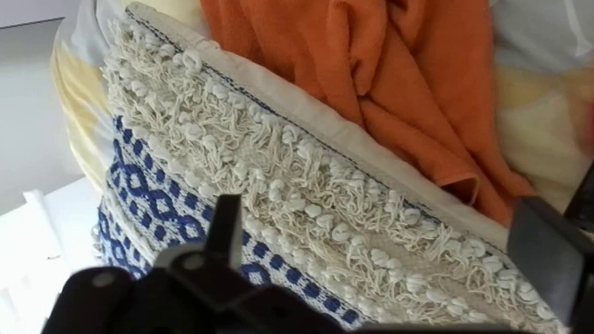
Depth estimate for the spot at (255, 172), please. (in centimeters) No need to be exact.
44
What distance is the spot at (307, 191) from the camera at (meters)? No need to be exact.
0.43
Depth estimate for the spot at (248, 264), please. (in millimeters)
497
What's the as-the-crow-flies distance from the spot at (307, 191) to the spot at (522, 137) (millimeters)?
188
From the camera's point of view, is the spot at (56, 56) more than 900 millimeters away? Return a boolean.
False
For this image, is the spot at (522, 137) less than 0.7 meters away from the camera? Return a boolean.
True
